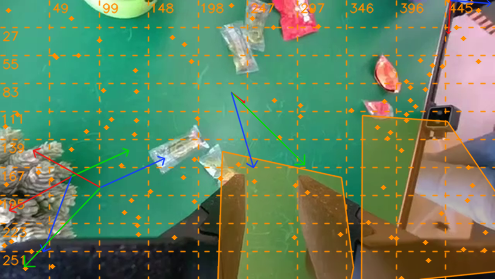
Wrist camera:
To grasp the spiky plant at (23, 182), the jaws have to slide left.
